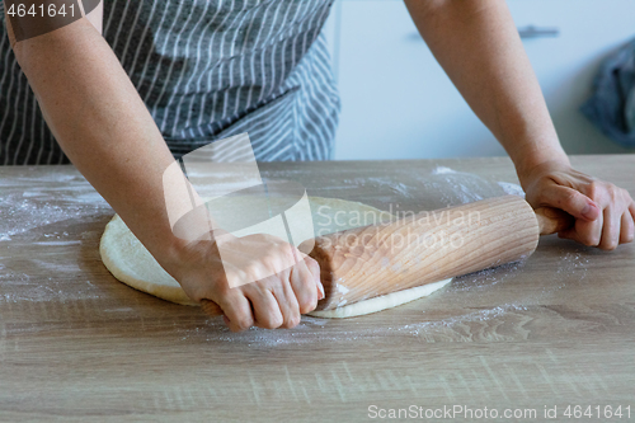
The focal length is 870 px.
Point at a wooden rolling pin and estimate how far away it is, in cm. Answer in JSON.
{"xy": [428, 249], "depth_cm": 86.4}
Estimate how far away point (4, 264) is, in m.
0.911
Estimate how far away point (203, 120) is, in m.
1.165
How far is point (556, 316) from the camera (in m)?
0.852
